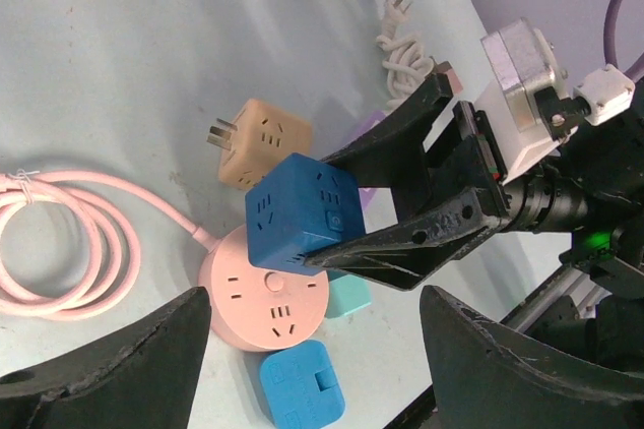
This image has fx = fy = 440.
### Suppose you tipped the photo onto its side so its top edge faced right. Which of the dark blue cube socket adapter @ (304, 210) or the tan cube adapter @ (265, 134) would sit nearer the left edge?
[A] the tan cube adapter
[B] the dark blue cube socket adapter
B

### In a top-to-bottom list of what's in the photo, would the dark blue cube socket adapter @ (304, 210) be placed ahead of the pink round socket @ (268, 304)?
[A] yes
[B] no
A

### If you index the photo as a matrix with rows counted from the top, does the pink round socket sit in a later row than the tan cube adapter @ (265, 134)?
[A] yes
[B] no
A

